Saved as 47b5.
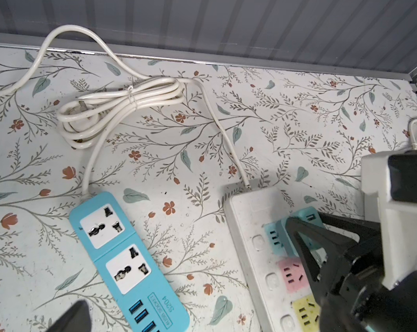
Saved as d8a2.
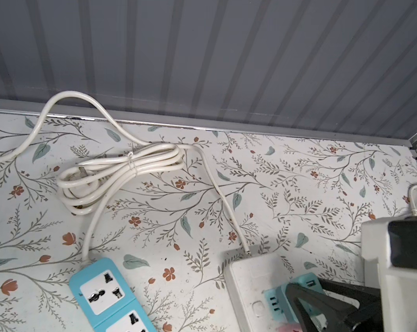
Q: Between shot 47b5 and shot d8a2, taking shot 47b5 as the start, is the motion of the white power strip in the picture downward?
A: yes
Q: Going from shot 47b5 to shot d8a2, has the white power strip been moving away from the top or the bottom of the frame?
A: the top
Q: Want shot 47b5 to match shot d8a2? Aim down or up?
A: up
